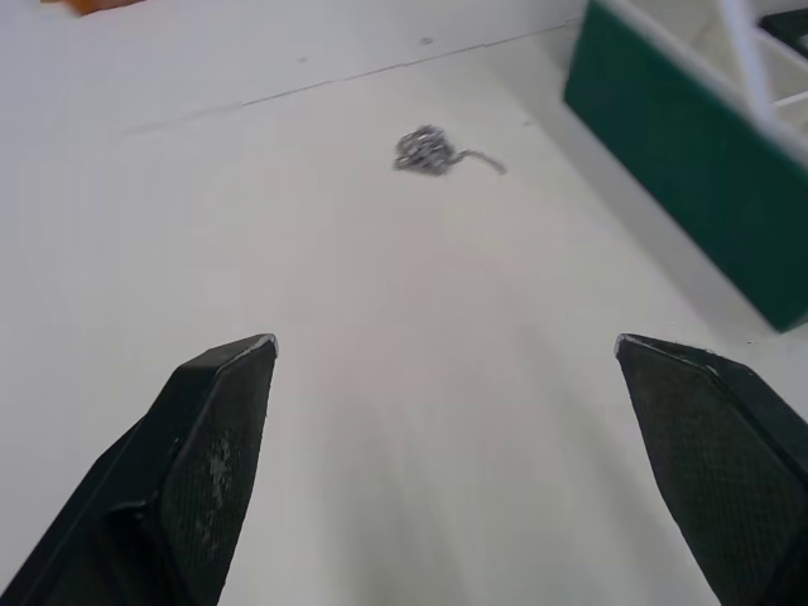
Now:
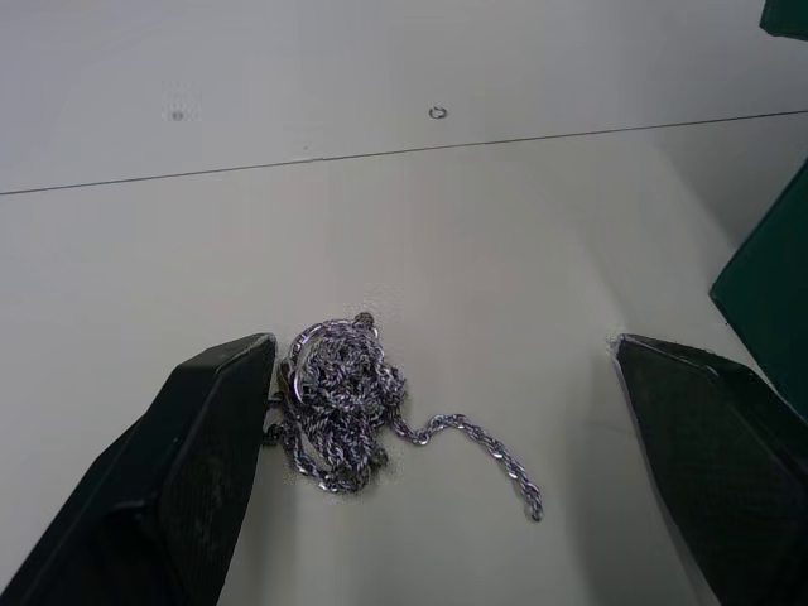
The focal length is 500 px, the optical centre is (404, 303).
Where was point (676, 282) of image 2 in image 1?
[552, 103]
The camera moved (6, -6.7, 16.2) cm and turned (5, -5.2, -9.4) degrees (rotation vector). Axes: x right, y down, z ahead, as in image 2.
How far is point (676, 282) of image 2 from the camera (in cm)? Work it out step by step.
Match in image 1: (552, 103)
Lens distortion: small
Corrected for the turn = (552, 103) rotated by (-5, 5.2, 9.4) degrees = (625, 176)
Parallax in y = 176 - 282 = -106 px
Pixels from centre = 176 - 303 = -127 px
Depth = (focal length * move down - pixels from centre * move ahead) / parallax = (500 * (-6.7) - (-127) * 16.2) / (-106) = (-3350 - (-2057.4)) / (-106) = -1292.6 / (-106) = 12.2 cm
